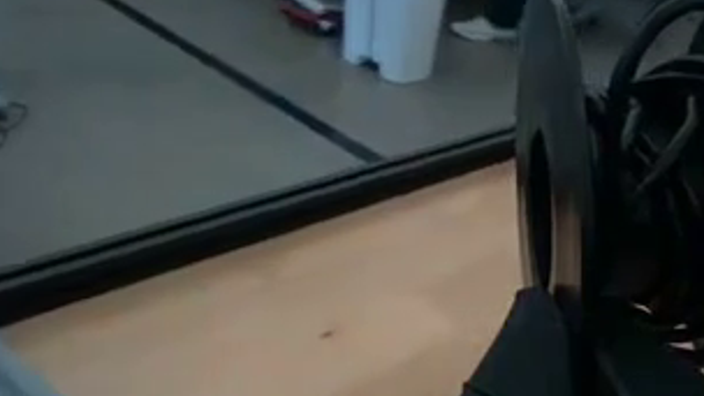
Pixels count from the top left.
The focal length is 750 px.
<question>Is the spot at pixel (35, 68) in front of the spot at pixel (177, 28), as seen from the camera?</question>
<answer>Yes</answer>
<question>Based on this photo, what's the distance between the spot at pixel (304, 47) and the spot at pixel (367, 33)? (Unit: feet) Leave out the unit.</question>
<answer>1.0</answer>
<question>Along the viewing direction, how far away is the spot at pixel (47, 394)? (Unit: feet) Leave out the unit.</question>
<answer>1.0</answer>
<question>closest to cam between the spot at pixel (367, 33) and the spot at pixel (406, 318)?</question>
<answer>spot at pixel (406, 318)</answer>
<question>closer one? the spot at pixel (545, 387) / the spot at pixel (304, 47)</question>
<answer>spot at pixel (545, 387)</answer>
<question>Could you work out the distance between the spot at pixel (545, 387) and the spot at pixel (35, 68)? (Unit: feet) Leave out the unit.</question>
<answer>9.5</answer>
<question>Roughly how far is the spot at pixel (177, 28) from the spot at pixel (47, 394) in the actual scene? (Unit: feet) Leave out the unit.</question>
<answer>10.1</answer>
